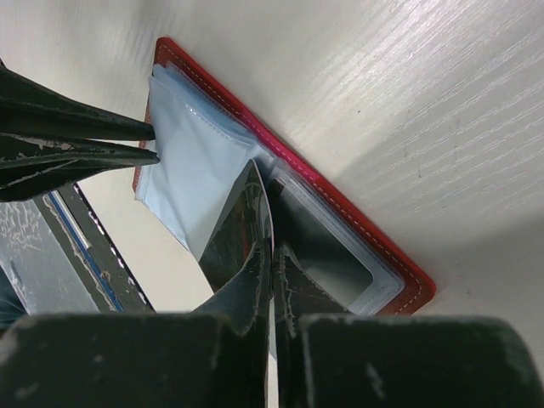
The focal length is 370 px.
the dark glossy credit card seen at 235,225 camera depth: 17 cm
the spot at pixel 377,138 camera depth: 12 cm
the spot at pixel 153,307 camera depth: 30 cm
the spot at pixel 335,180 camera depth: 14 cm
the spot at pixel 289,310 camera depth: 8 cm
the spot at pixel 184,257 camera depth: 23 cm
